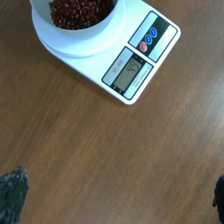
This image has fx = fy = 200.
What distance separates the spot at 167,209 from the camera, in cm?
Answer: 30.3
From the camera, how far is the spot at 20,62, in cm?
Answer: 34.7
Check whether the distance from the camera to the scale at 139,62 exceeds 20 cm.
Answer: yes
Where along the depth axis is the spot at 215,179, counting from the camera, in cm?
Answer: 30.4
